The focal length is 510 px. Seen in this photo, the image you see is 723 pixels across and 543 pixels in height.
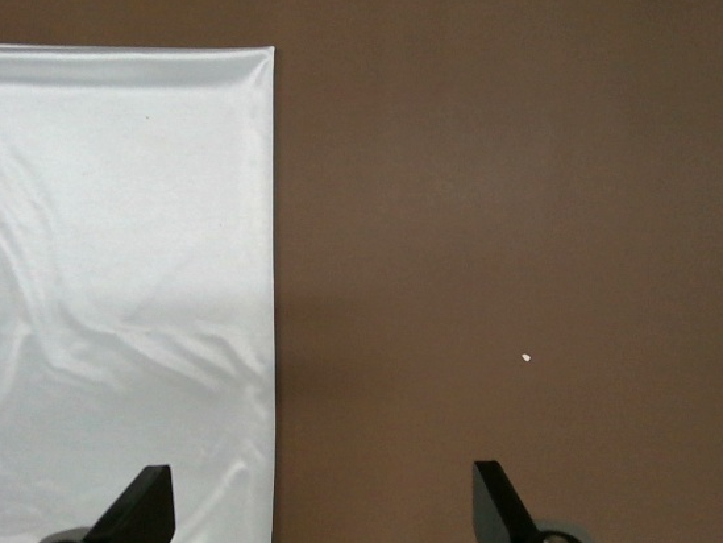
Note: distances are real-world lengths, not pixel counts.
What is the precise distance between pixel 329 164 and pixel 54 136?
327 mm

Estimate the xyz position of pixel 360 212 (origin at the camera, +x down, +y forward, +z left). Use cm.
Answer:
(-6.8, 59.8, 0.2)

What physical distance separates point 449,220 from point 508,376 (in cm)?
19.9

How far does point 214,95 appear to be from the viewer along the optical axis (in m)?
0.590

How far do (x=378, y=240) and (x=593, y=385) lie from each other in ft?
1.020

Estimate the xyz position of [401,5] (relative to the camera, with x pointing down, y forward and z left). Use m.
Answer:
(-0.300, 0.580, -0.045)

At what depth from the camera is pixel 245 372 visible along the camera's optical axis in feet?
2.013

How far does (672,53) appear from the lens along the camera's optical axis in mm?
578

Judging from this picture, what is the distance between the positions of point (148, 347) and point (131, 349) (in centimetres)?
2.2

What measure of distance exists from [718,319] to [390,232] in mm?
402

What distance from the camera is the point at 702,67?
57.8 cm

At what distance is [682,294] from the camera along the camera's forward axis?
597mm

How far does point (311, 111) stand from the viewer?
59.1 cm

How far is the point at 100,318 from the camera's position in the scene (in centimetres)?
61.1

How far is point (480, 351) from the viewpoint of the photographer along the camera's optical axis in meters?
0.607

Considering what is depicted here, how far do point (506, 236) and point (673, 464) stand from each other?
0.348 m

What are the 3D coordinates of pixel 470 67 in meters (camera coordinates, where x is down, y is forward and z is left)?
(-0.231, 0.584, -0.124)

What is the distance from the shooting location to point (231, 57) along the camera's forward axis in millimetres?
586
